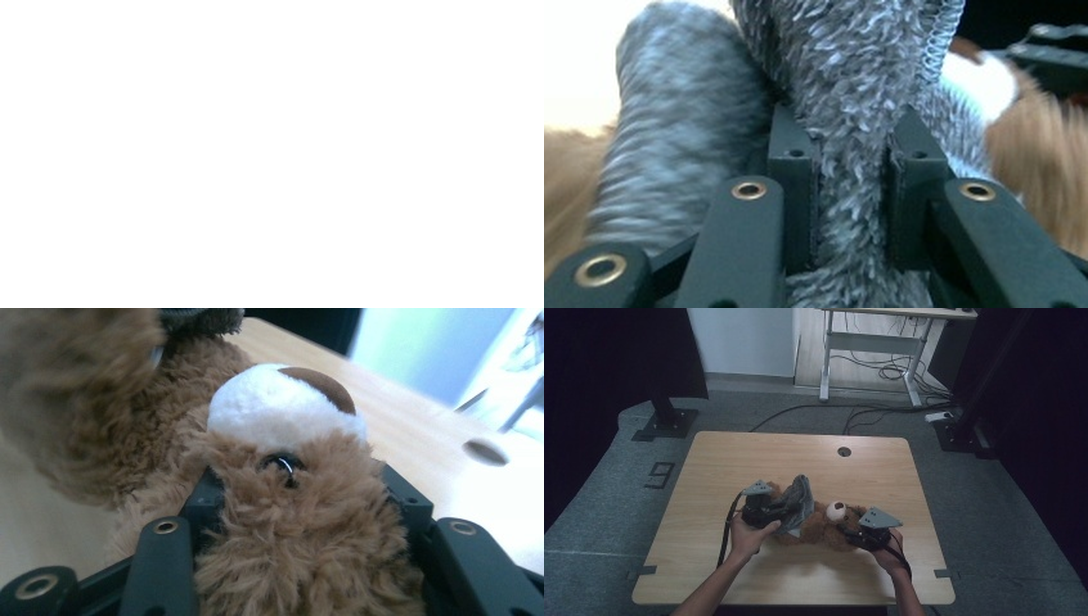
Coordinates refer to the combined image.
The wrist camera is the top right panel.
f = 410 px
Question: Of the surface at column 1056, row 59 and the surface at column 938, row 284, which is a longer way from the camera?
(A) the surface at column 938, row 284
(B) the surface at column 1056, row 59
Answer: (B) the surface at column 1056, row 59

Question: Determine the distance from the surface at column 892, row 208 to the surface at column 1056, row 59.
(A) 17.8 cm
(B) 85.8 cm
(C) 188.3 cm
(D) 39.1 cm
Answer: (A) 17.8 cm

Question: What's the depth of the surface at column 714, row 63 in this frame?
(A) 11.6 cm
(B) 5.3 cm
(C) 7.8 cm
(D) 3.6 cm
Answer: (A) 11.6 cm

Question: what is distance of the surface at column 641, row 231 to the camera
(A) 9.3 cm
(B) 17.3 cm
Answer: (A) 9.3 cm

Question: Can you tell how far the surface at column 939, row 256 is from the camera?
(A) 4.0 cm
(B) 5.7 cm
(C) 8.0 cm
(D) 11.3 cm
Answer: (C) 8.0 cm

